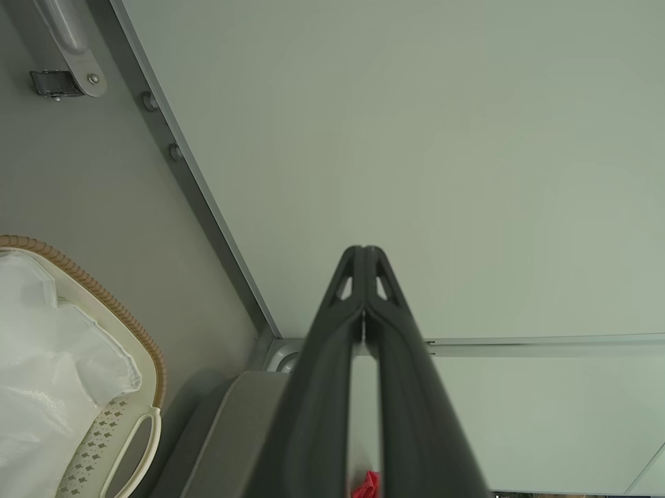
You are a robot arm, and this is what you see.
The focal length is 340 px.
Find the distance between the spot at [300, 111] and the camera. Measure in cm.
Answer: about 55.7cm
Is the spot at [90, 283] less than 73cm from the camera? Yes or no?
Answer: yes
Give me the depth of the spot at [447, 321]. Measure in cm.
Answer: about 79.0cm
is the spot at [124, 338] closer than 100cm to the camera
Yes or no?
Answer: yes
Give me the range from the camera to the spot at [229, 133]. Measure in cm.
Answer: about 60.7cm
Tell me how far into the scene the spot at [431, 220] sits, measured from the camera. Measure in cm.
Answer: about 63.3cm
